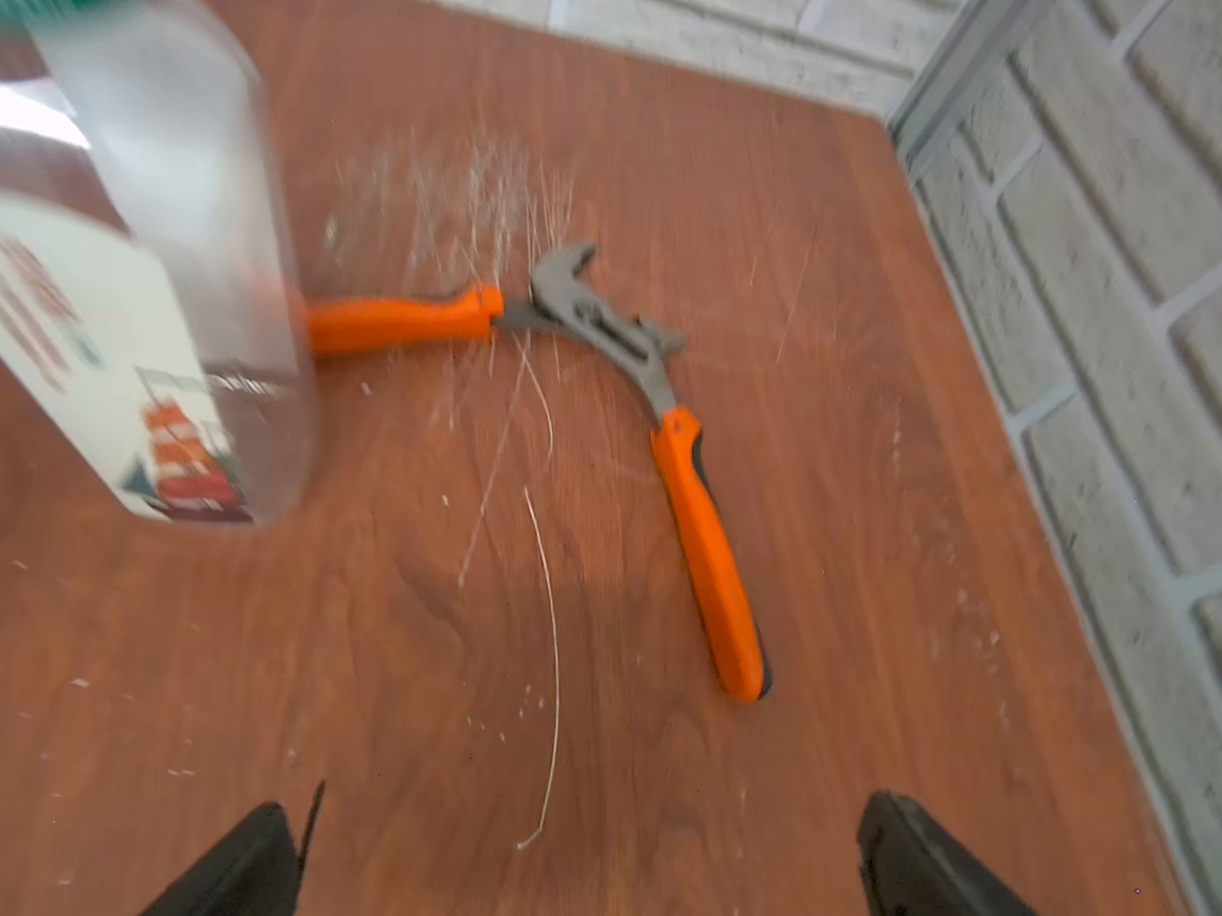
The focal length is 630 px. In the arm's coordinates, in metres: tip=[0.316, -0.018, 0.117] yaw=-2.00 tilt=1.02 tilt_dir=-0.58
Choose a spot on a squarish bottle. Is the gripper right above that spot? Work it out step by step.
Squarish bottle: at (125, 317)
Spot straight below the gripper: (492, 862)
Offset right in the picture ≈ -0.097 m
Offset up in the picture ≈ 0.089 m
Picture right, in the arm's axes = (cos(yaw), sin(yaw)) = (cos(-2.00), sin(-2.00)) = (-0.416, -0.909)
Picture up, in the arm's axes = (-sin(yaw), cos(yaw)) = (0.909, -0.416)
Move = offset right × picture right + offset up × picture up = -0.097 × (-0.416, -0.909) + 0.089 × (0.909, -0.416) = (0.121, 0.051) m
Goal = tip + move = (0.316, -0.018) + (0.121, 0.051) = (0.437, 0.033) m
Distance to move = √(0.121² + 0.051²) = 0.131 m
Lined up (within 0.02 m)? 0.131 ≥ 0.02, so no
